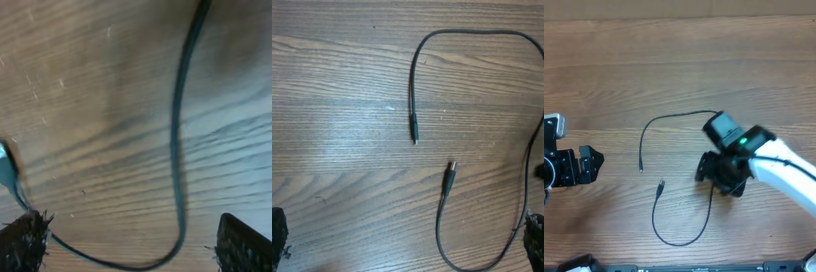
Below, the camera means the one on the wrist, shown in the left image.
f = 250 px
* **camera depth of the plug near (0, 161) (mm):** 192
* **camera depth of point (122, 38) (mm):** 119
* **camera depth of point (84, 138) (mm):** 160
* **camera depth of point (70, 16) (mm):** 119
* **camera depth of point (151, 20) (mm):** 111
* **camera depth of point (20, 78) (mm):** 147
